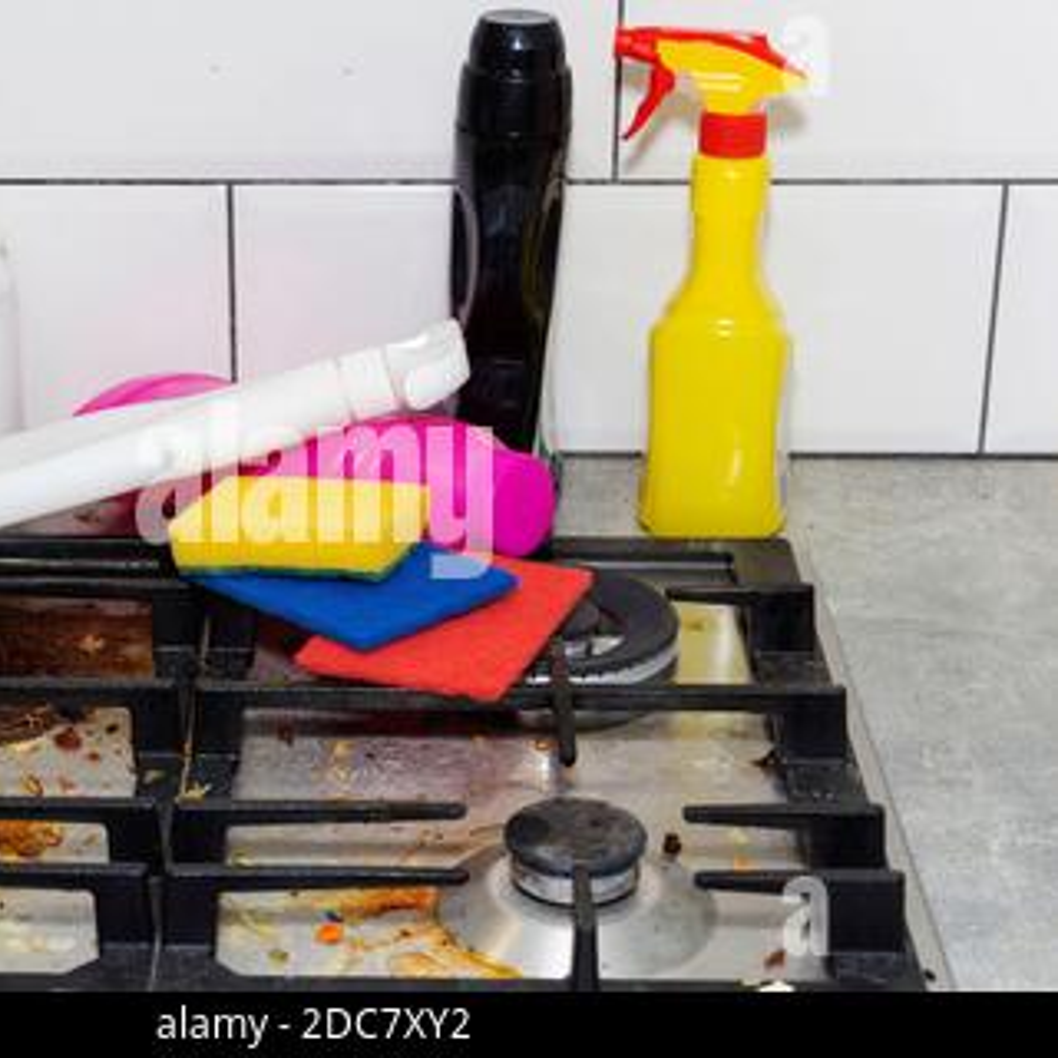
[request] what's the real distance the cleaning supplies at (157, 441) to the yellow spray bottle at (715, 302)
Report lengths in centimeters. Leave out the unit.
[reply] 30.3
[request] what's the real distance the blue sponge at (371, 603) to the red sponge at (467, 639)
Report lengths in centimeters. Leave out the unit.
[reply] 5.0
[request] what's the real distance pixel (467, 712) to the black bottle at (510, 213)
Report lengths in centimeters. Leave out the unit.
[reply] 29.6
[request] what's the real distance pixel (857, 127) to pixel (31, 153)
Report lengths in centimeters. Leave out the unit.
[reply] 44.8
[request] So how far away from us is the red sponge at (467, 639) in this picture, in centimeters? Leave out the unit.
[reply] 170.9
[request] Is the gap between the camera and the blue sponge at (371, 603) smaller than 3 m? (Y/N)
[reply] Y
